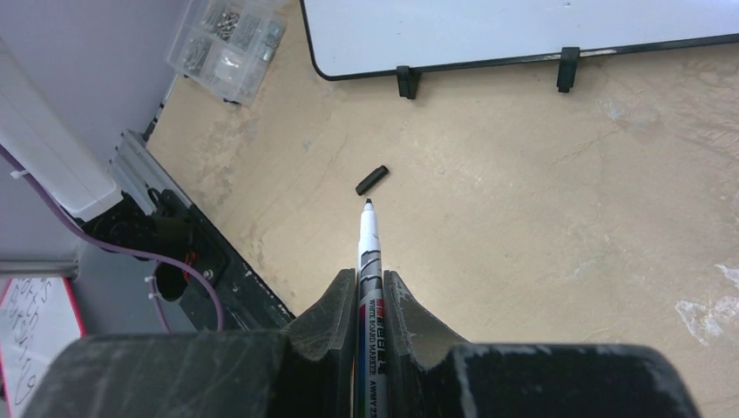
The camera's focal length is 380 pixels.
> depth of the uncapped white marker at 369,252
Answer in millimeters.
It's about 149mm away.
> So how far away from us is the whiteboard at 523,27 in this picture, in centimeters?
About 31.5cm from the camera.
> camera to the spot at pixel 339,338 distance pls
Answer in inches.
About 3.2in.
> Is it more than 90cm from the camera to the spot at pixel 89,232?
no
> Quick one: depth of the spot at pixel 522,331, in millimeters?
The spot at pixel 522,331 sits about 329mm away.
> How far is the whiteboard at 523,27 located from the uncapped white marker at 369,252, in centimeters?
roughly 27.0cm
